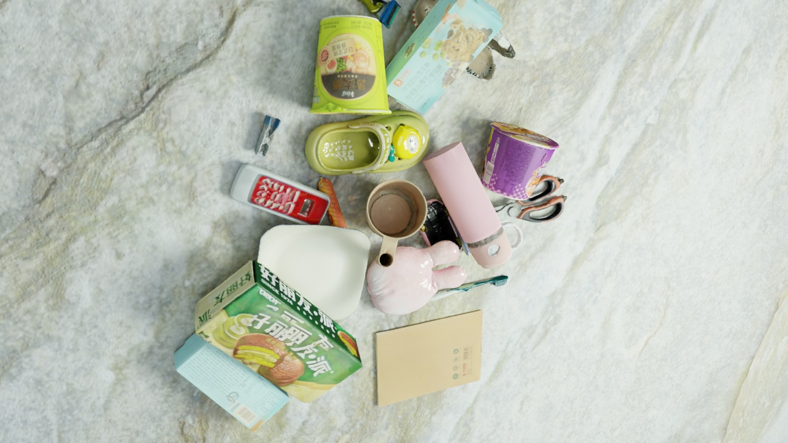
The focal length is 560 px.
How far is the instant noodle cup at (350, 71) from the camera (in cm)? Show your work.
Edges: (350, 15), (350, 113)
Physical size across the view ≈ 13.2 cm
Size in the image = 113 − 15 = 98 px
Distance = focal length × physical size / size in the image = 560 × 13.2 / 98 = 75.4 cm
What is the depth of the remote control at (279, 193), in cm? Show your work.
Edges: (234, 178), (326, 213)
Physical size across the view ≈ 13.8 cm
Size in the image = √((326 − 234)² + (213 − 178)²) = 98 px
Distance = focal length × physical size / size in the image = 560 × 13.8 / 98 = 78.9 cm
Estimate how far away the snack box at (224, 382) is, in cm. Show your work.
Edges: (180, 346), (273, 415)
Physical size across the view ≈ 17.2 cm
Size in the image = √((273 − 180)² + (415 − 346)²) = 116 px
Distance = focal length × physical size / size in the image = 560 × 17.2 / 116 = 83.0 cm
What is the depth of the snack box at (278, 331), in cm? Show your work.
Edges: (214, 288), (341, 381)
Physical size across the view ≈ 23.0 cm
Size in the image = √((341 − 214)² + (381 − 288)²) = 157 px
Distance = focal length × physical size / size in the image = 560 × 23.0 / 157 = 82.0 cm
